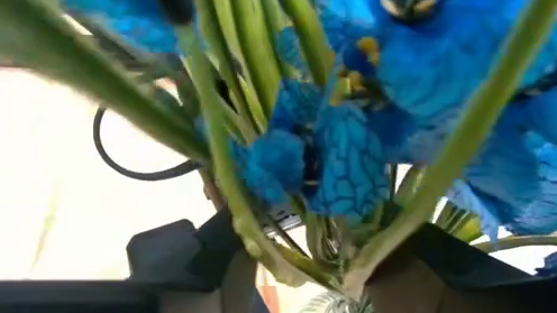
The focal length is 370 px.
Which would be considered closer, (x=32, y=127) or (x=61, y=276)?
(x=61, y=276)

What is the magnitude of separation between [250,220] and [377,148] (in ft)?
0.097

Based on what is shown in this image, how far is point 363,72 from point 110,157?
0.398 meters

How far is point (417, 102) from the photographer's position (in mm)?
62

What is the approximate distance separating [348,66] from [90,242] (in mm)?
334

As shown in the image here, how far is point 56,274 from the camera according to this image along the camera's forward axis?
30.4 cm

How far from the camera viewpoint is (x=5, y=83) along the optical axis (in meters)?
0.478

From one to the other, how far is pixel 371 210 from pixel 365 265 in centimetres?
1.6

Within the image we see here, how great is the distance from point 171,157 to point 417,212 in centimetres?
38.3

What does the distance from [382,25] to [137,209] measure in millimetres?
346

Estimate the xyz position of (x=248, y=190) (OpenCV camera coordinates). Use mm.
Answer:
(-6, 7, 75)

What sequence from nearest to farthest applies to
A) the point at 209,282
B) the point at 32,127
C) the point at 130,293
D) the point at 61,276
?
the point at 130,293, the point at 209,282, the point at 61,276, the point at 32,127

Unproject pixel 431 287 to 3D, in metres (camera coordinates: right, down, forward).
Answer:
(0.026, 0.023, 0.063)

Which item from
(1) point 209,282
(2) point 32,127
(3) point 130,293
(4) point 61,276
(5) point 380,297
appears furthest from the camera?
(2) point 32,127

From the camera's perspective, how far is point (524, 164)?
70mm

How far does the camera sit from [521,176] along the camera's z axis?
7.1cm

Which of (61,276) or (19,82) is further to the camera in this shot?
(19,82)

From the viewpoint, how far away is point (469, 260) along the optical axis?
0.064m

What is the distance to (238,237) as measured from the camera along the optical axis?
75mm

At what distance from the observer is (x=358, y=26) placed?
0.064m

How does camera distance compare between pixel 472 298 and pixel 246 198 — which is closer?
pixel 472 298

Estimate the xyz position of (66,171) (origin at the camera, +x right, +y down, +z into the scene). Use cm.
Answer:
(-22.4, 1.5, 38.5)

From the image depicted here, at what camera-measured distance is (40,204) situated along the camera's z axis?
35.1 centimetres
